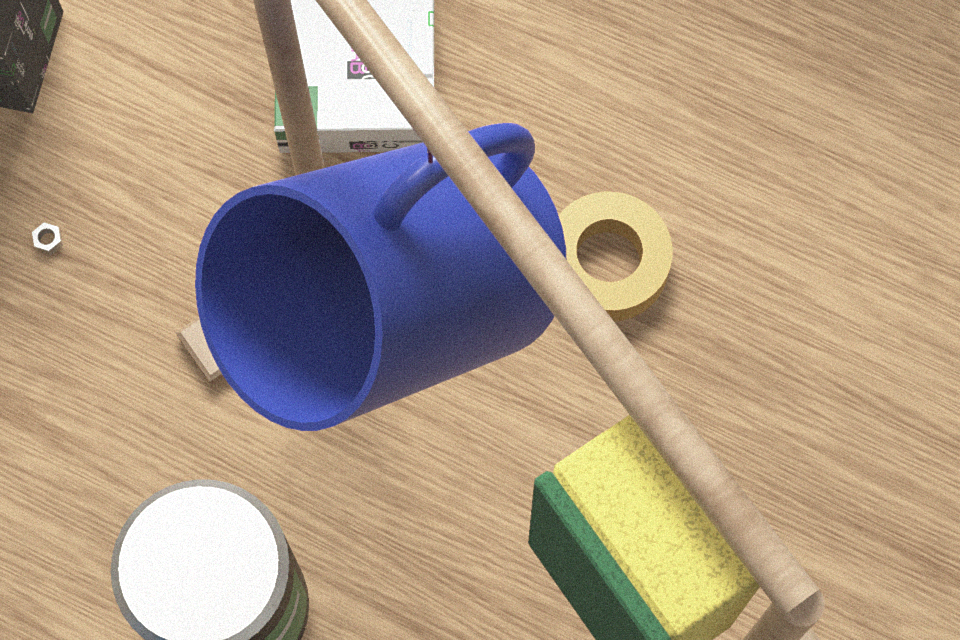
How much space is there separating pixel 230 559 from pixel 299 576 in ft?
0.20

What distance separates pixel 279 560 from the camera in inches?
33.47

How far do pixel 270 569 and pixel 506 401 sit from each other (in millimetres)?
179

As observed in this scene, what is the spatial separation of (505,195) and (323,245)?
16.0 centimetres

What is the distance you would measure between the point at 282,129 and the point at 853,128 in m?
0.28

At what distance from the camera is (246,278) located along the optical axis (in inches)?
28.09

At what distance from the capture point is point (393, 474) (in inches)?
38.31

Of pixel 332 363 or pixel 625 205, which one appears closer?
pixel 332 363

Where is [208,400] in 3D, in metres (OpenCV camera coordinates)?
(-0.130, 0.039, 0.984)

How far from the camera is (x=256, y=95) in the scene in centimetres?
103.1

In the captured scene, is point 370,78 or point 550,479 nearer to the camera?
point 550,479

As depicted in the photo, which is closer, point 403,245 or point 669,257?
point 403,245

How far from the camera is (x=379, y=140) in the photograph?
1007 mm

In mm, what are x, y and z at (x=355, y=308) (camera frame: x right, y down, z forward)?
(-46, -4, 753)

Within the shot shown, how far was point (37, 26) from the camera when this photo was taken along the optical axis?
100.6 cm

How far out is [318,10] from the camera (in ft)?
3.32

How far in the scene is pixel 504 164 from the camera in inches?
27.46
